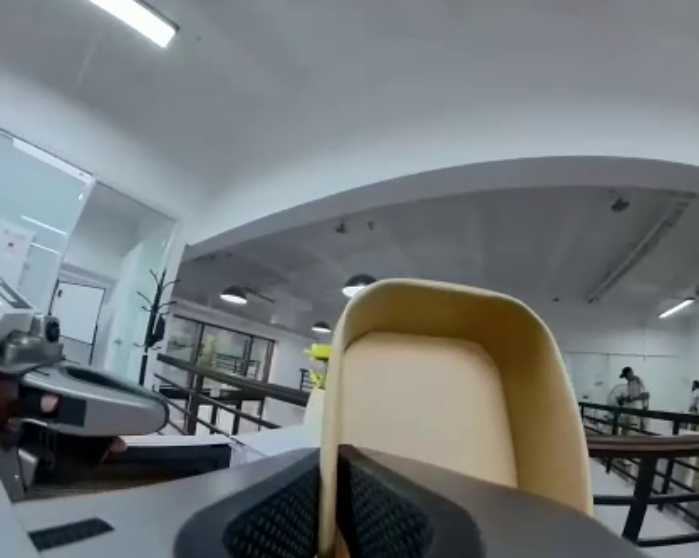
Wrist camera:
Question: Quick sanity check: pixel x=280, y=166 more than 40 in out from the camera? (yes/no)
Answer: yes

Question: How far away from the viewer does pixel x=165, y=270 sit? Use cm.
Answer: The depth is 212.6 cm.

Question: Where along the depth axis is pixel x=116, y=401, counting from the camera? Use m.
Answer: Pixel x=116, y=401 sits about 0.114 m away.

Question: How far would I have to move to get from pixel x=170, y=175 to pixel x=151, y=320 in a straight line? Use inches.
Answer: About 57.9 in, straight-line.

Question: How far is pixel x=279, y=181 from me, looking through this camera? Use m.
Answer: About 1.929 m from the camera.

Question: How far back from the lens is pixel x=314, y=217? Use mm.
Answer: Somewhere near 1773 mm.

